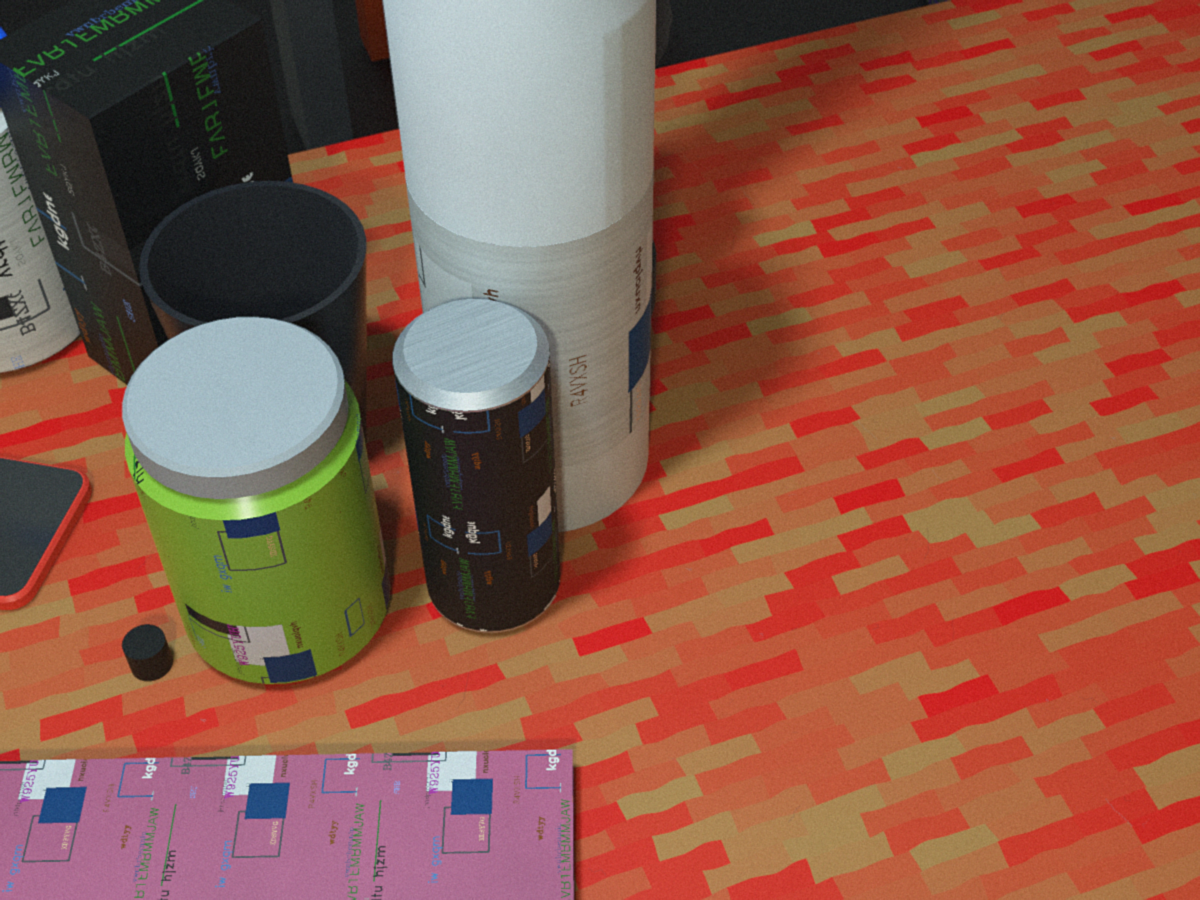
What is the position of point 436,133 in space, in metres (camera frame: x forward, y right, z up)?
(0.522, -0.053, 0.102)

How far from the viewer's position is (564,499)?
647 mm

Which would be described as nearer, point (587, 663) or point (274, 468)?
point (274, 468)

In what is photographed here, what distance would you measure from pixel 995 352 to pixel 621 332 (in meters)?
0.216

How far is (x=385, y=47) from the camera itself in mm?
2334

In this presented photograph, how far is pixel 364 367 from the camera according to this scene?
0.656 meters

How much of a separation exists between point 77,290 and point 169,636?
0.163 metres

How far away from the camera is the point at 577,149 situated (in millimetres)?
520

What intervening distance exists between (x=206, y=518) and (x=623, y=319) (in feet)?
0.543

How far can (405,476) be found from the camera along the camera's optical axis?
0.683 metres

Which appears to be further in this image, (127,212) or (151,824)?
(127,212)

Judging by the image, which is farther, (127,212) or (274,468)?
(127,212)

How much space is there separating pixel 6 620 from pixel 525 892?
0.794 ft

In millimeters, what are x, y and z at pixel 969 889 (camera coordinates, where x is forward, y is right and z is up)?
(556, 127, -151)

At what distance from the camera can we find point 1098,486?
67.5 centimetres

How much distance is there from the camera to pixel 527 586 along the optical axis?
610 millimetres

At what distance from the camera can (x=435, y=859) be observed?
552 millimetres
